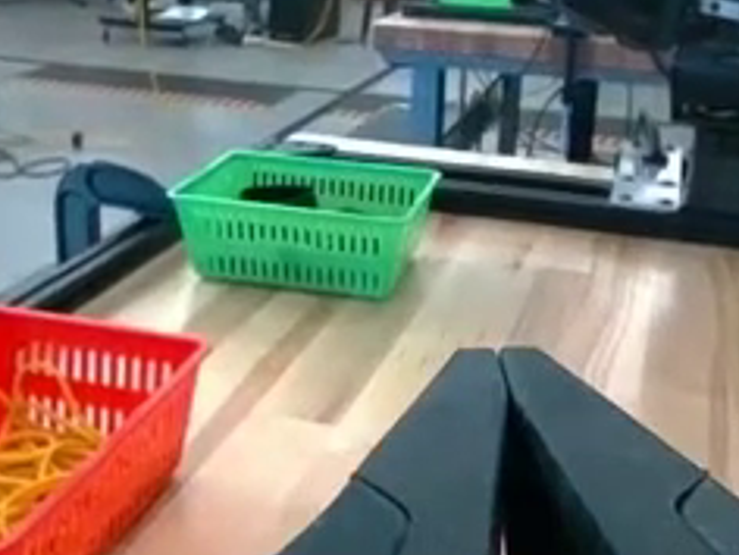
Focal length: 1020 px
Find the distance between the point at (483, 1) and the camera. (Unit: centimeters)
197.1 centimeters
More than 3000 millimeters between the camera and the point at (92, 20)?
Yes
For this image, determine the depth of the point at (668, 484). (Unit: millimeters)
73 millimeters
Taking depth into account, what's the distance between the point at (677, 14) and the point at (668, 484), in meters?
0.525 meters
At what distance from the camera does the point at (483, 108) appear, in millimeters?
2787 millimeters
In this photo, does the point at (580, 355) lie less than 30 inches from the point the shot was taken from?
Yes
